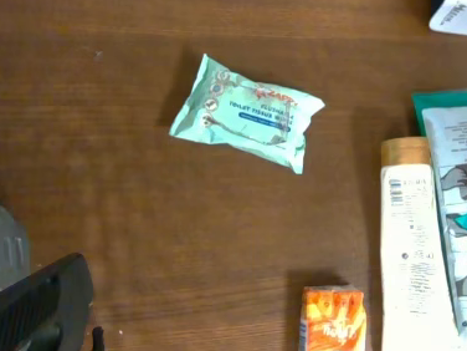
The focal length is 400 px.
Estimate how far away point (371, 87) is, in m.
0.440
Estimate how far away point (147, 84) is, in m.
0.394
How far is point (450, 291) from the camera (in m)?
0.403
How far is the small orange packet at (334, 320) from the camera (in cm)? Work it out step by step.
Real span ≈ 5.8 cm
Opposite edges: (301, 320), (365, 320)
Span in pixels = 365 − 301 = 64 px
Distance from the camera = focal length × real span / span in pixels = 400 × 5.8 / 64 = 36.2 cm
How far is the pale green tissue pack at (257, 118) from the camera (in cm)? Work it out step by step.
Real span ≈ 11.1 cm
Opposite edges: (190, 96), (303, 133)
Span in pixels = √((303 − 190)² + (133 − 96)²) = 119 px
Distance from the camera = focal length × real span / span in pixels = 400 × 11.1 / 119 = 37.3 cm
